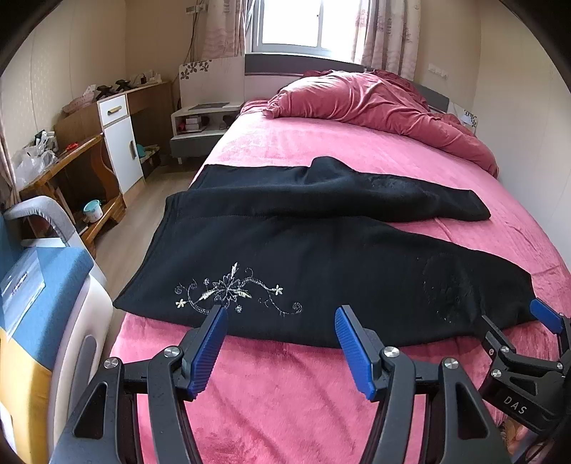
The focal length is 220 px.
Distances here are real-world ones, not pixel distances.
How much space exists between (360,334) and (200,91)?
196.7cm

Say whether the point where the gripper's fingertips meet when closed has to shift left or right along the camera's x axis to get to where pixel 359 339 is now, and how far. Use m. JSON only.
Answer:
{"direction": "right", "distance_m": 0.034}

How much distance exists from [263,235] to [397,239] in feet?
0.691

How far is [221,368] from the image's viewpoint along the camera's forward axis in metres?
0.199

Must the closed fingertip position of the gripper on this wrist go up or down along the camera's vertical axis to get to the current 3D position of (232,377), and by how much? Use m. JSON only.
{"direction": "down", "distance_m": 0.094}

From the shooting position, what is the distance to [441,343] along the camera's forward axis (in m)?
0.216

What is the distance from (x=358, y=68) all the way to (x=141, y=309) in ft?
6.463

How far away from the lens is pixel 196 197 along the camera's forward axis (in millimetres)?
359

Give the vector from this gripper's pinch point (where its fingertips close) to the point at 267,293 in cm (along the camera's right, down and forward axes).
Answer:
(-1.5, 1.6, 12.0)

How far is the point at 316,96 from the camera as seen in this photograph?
33.80 inches

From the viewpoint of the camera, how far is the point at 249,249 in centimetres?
29.4

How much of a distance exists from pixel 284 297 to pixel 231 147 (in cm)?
54.1

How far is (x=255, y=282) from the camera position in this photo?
0.262 meters

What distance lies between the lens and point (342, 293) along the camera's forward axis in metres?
0.256

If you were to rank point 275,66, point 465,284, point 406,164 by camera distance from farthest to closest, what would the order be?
point 275,66 > point 406,164 > point 465,284

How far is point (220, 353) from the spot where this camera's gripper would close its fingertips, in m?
0.127

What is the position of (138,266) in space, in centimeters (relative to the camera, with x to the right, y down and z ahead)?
(-63.9, 7.2, 84.0)

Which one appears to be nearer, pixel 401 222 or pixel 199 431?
pixel 199 431

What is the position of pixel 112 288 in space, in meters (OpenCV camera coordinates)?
(-0.732, 0.166, 0.742)

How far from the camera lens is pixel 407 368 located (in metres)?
0.062

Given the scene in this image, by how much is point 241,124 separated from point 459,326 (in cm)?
99.1

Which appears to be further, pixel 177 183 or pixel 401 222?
pixel 177 183

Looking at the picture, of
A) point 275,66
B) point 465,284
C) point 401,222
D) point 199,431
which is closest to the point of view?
point 199,431

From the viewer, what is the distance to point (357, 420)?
161 millimetres

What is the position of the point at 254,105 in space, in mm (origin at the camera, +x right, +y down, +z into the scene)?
(-168, -942, 1201)

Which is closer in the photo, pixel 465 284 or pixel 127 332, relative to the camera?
pixel 127 332

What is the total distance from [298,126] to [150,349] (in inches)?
34.81
